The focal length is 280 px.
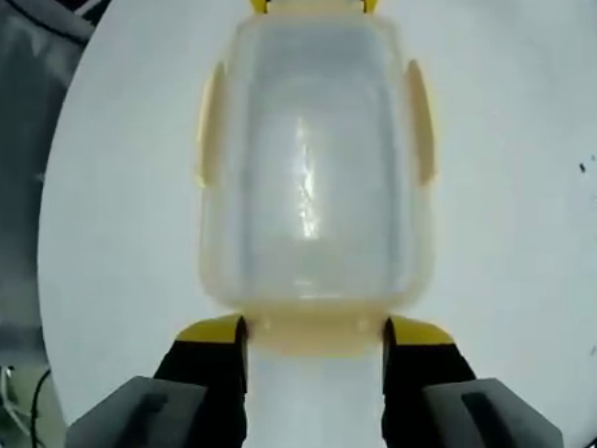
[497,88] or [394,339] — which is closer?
[394,339]

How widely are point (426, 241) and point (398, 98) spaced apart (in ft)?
0.37

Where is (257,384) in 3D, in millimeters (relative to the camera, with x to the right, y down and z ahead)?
(-31, 118, 183)

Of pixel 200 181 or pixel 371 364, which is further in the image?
pixel 200 181

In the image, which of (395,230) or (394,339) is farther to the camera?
(395,230)

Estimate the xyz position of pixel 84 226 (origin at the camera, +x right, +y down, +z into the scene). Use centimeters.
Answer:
(-19.4, 0.8, 20.5)

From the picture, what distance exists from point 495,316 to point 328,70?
0.787ft

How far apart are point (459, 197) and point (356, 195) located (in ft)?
0.28

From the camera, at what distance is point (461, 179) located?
0.626 ft

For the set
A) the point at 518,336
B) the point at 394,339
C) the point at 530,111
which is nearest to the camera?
the point at 394,339

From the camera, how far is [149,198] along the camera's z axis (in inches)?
8.01

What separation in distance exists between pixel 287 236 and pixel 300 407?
0.425 ft

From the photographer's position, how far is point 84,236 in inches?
8.04

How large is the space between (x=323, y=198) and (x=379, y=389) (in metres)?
0.15

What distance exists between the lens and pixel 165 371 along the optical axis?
0.224 ft

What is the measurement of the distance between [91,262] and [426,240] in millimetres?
274

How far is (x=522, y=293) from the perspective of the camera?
0.579 feet

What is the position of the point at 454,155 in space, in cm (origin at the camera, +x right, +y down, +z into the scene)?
(12.2, -5.1, 19.3)

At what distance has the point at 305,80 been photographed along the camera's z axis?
20.1 cm

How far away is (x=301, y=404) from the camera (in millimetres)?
179

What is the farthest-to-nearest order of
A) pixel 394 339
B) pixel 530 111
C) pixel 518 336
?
pixel 530 111, pixel 518 336, pixel 394 339

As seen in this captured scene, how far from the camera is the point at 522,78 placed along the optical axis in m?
0.20

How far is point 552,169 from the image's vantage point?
0.610 feet
